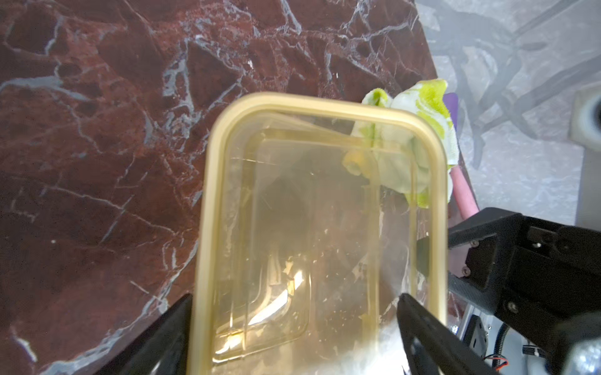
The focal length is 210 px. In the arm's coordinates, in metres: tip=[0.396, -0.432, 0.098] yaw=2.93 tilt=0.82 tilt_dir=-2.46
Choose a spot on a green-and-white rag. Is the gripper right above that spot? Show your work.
Green-and-white rag: pixel (420, 106)
Where the gripper would land: (241, 269)
Error right in the picture ≈ 0.188 m
Error up in the picture ≈ 0.155 m
Picture right, in the arm's axes = (cos(yaw), sin(yaw)) = (cos(2.93), sin(2.93)) = (-0.978, 0.210)
Picture up, in the arm's axes = (-sin(yaw), cos(yaw)) = (-0.210, -0.978)
Move = error right × picture right + error up × picture up = 0.188 × (-0.978, 0.210) + 0.155 × (-0.210, -0.978) = (-0.216, -0.112) m
Goal = tip + move = (0.396, -0.432) + (-0.216, -0.112) = (0.180, -0.544) m
Length of the move = √((-0.216)² + (-0.112)²) = 0.243 m
Lined up (within 0.02 m)? 0.243 ≥ 0.02, so no
